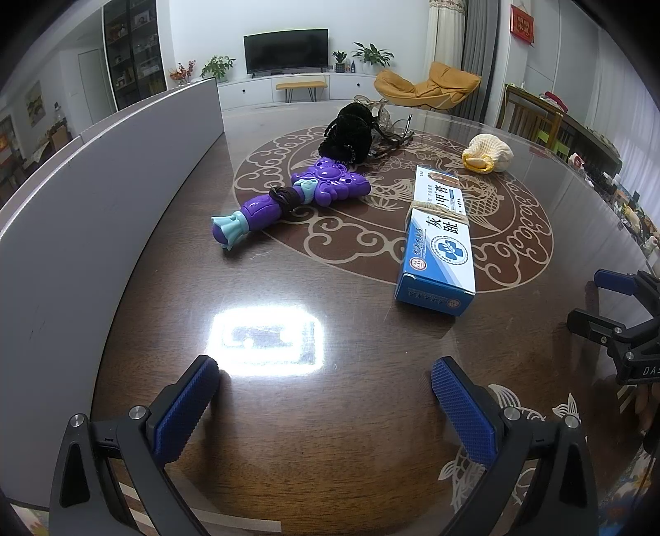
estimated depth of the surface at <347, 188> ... 7.6 inches
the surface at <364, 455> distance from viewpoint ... 3.8 inches
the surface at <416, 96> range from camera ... 52.8 inches
